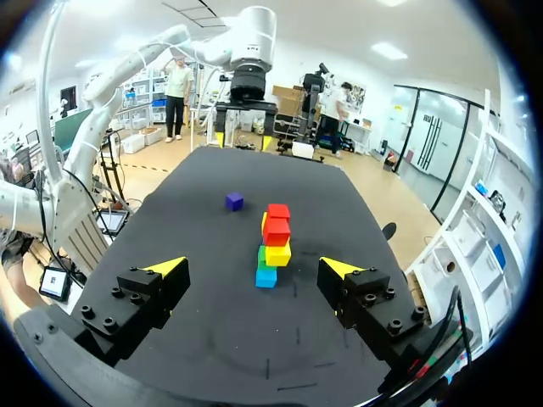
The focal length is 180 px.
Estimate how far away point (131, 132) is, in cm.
281.4
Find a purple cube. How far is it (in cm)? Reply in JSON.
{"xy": [234, 199], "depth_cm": 42.6}
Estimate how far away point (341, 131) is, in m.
4.122
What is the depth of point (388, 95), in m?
3.458
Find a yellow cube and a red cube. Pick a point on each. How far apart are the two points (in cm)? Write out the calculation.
Yellow cube: pixel (277, 256), depth ≈ 24.0 cm
Red cube: pixel (276, 228), depth ≈ 23.7 cm
Offset in the image plane ≈ 4.1 cm
Depth offset = 24.0 - 23.7 = 0.3 cm
Straight-line distance = sqrt(offset in the image plane^2 + depth offset^2) = sqrt(4.1^2 + 0.3^2) = 4.1 cm
